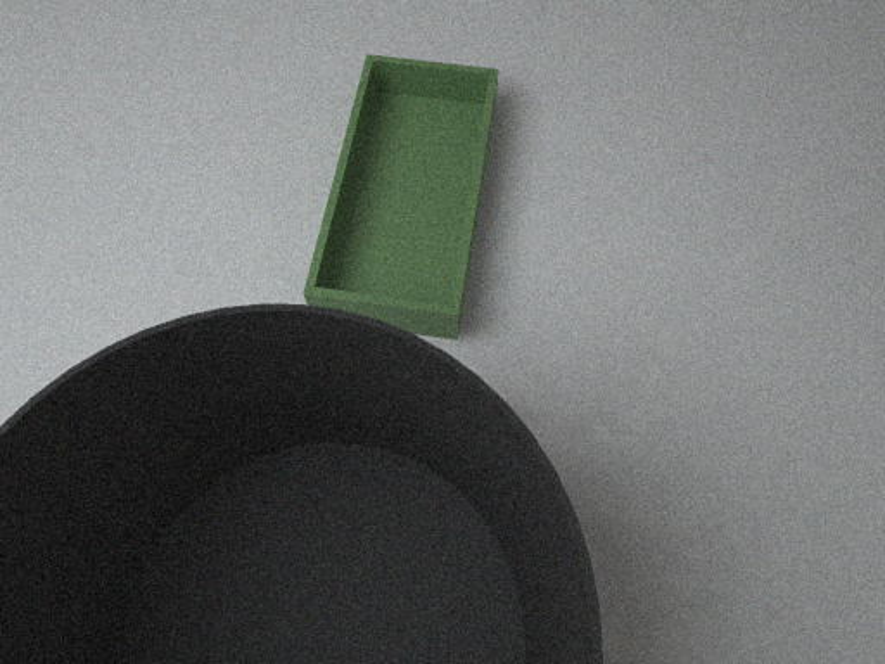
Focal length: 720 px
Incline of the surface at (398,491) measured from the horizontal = 0 degrees
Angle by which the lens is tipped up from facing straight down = 25 degrees
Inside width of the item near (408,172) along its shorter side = 49 mm
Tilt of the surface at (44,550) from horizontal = 88 degrees
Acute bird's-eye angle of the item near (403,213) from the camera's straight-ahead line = 10 degrees
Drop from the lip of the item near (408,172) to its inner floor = 18 mm
